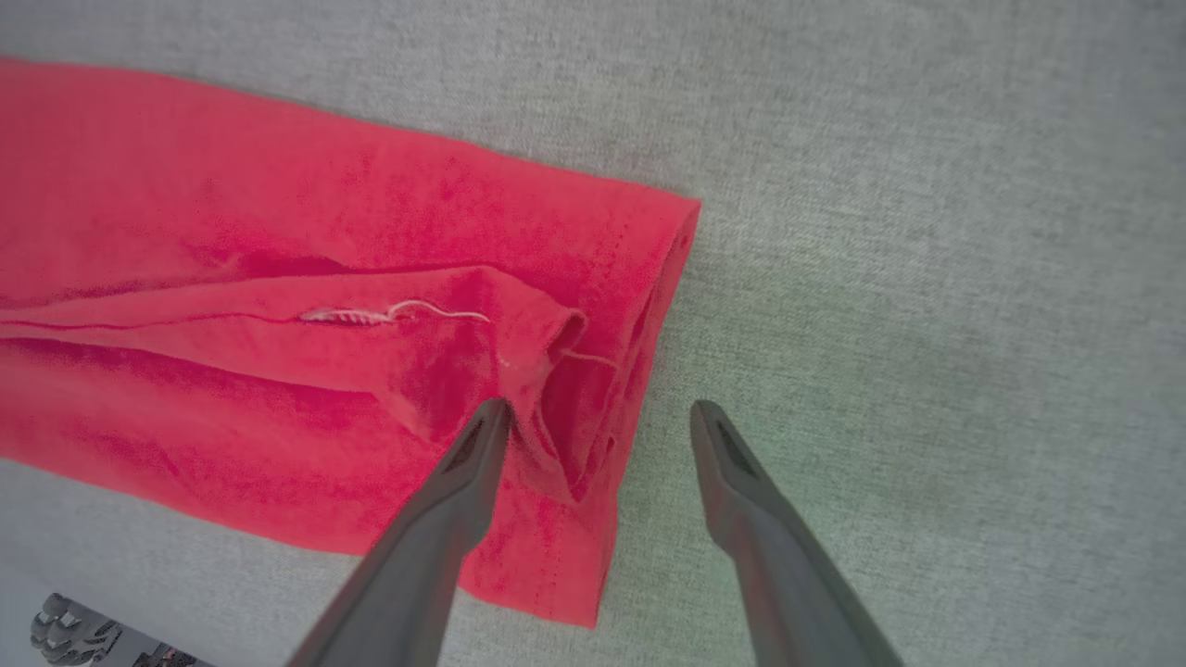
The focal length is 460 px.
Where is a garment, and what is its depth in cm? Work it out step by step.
Location: (220, 214)
Edge pixels: (250, 532), (353, 120)
Span in the image = √((353 - 250)² + (532 - 120)²) = 425 px
True span ≈ 12.8 cm
Depth = focal length · true span / span in the image = 460 · 12.8 / 425 = 13.9 cm
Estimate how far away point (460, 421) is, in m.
0.120
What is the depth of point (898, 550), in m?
0.119
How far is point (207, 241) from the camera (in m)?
0.130
